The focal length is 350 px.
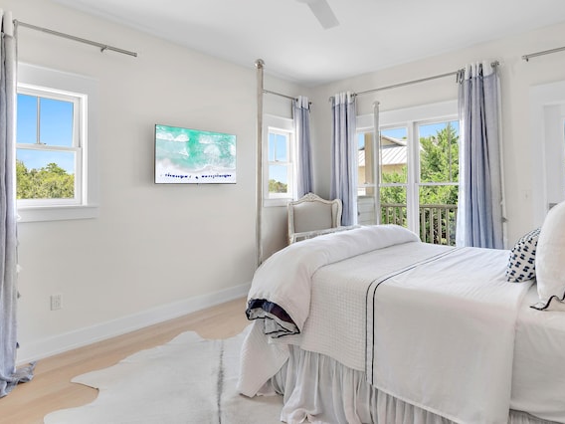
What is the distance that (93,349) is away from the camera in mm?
2633

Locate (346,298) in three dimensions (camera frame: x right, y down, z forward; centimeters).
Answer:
(30, 40, 163)

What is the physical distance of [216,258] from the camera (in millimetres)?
3715

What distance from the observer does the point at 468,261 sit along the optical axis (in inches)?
80.0

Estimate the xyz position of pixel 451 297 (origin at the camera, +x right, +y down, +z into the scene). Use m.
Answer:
(0.66, 0.33, 1.38)

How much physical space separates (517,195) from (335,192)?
193 cm

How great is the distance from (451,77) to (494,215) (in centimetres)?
147

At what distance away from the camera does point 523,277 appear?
1532 millimetres

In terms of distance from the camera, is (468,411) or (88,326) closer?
(468,411)

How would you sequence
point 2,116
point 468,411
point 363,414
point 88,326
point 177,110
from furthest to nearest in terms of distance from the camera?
point 177,110
point 88,326
point 2,116
point 363,414
point 468,411

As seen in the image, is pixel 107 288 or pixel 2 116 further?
pixel 107 288

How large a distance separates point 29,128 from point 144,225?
1110 mm

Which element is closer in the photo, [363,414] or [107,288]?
[363,414]

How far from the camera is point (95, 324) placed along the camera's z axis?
2.81m

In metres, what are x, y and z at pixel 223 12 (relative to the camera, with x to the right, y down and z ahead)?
(-0.47, -1.60, 2.82)

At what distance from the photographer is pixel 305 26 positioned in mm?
3070

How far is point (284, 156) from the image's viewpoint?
4.60 meters

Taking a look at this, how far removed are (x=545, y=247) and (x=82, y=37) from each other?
3.25 metres

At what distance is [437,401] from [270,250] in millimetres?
3052

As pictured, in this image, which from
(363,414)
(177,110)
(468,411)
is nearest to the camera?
(468,411)

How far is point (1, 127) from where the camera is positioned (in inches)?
86.4

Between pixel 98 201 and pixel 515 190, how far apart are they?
3673 mm

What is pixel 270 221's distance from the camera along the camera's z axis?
429 centimetres
